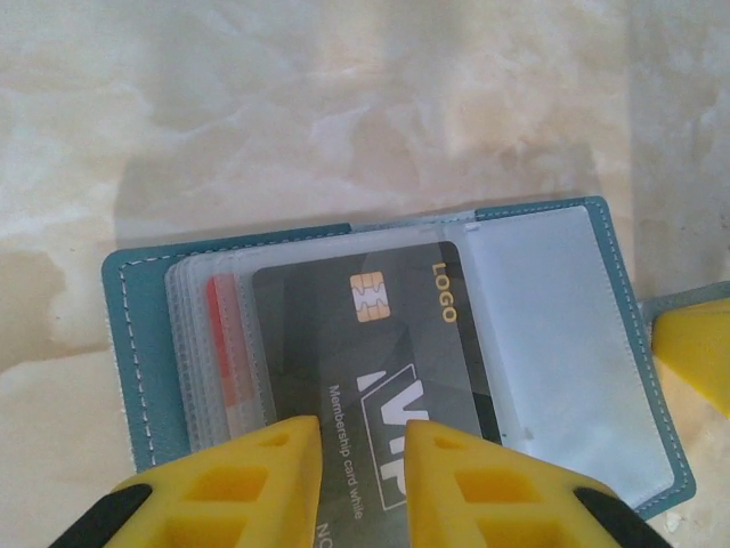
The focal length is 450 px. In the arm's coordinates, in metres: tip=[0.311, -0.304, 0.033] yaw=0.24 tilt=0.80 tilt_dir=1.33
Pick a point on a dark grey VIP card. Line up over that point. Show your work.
Dark grey VIP card: at (368, 333)
Going straight down, the gripper lands at: (348, 438)
Gap right in the picture ≈ 0.004 m
Gap up in the picture ≈ 0.023 m
Picture right, in the arm's axes = (cos(yaw), sin(yaw)) = (cos(0.24), sin(0.24)) = (0.971, 0.238)
Picture up, in the arm's axes = (-sin(yaw), cos(yaw)) = (-0.238, 0.971)
Move = gap right · picture right + gap up · picture up = 0.004 · (0.971, 0.238) + 0.023 · (-0.238, 0.971) = (-0.002, 0.023) m
Goal = tip + move = (0.311, -0.304) + (-0.002, 0.023) = (0.309, -0.281) m
Length of the move = √((-0.002)² + 0.023²) = 0.023 m
Lined up to begin with (within 0.02 m)? 0.023 ≥ 0.02, so no
